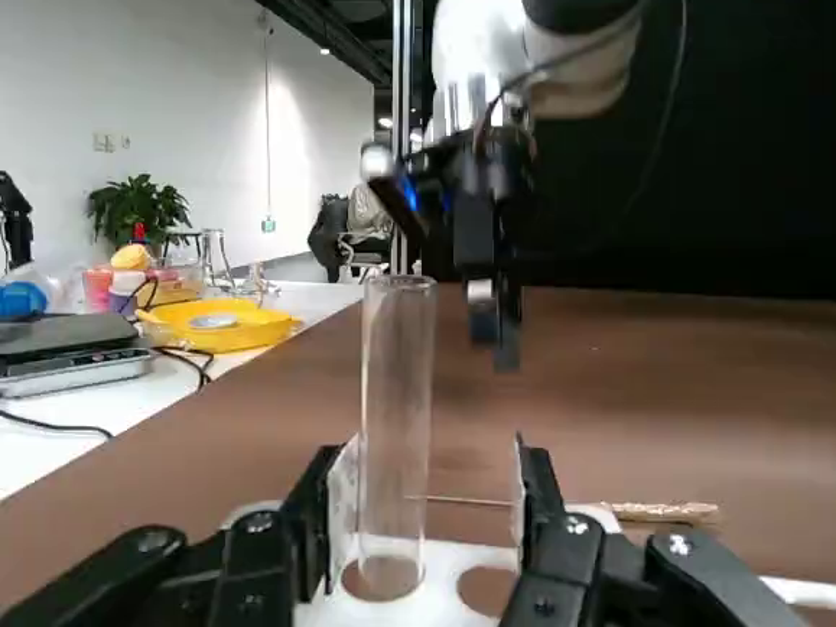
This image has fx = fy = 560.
nearer the camera? the test tube seen at (399,305) or the yellow container seen at (175,324) Answer: The test tube.
What's the span of the test tube seen at (399,305) along its longest direction? Answer: 3.7 inches.
